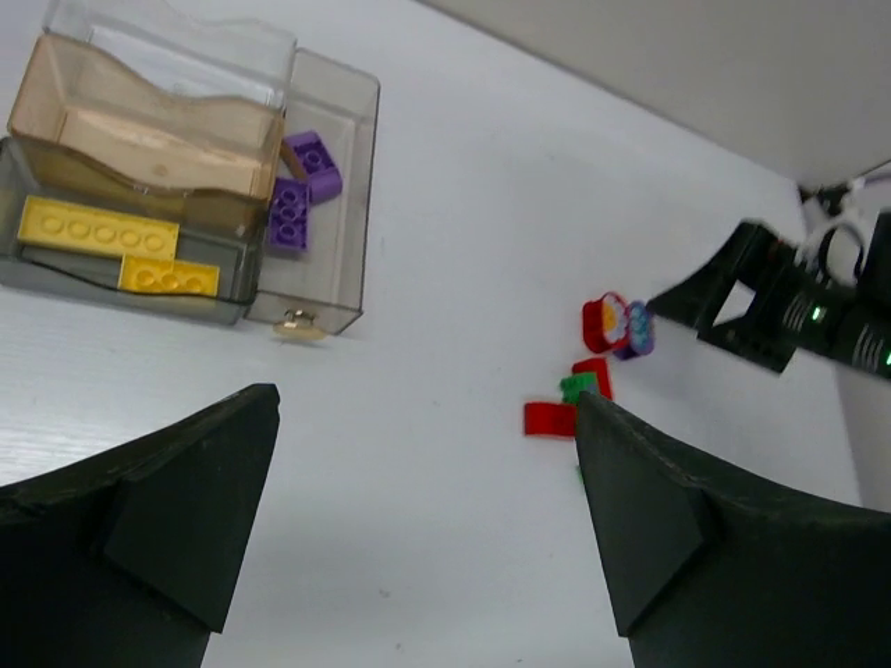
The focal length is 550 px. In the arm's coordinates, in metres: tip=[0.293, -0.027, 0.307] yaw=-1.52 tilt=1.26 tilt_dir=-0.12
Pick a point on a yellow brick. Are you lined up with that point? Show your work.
Yellow brick: at (53, 223)
Spot straight below the gripper: (247, 478)
Gap right in the picture ≈ -0.152 m
Gap up in the picture ≈ 0.161 m
Picture right, in the arm's axes = (cos(yaw), sin(yaw)) = (cos(-1.52), sin(-1.52)) = (0.051, -0.999)
Picture up, in the arm's axes = (-sin(yaw), cos(yaw)) = (0.999, 0.051)
Move = gap right * picture right + gap up * picture up = -0.152 * (0.051, -0.999) + 0.161 * (0.999, 0.051) = (0.153, 0.160) m
Target = tip + move = (0.293, -0.027) + (0.153, 0.160) = (0.446, 0.133) m
Distance to move = sqrt(0.153^2 + 0.160^2) = 0.221 m
Lined up (within 0.02 m)? 0.221 >= 0.02, so no
